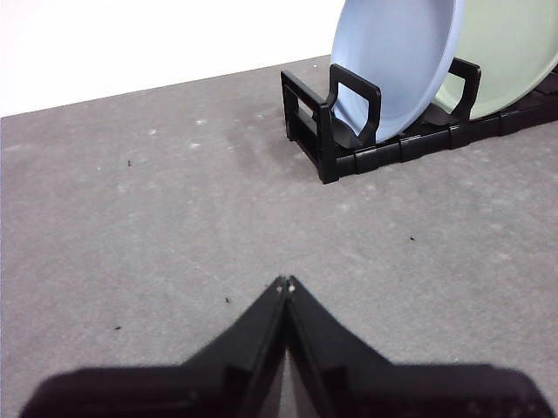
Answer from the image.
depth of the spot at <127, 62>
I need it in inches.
About 25.5 in from the camera.
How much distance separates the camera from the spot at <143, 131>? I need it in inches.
Looks like 20.7 in.
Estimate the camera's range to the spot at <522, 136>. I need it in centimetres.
Maybe 41.5 cm.
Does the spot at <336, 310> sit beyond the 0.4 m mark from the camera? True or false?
false
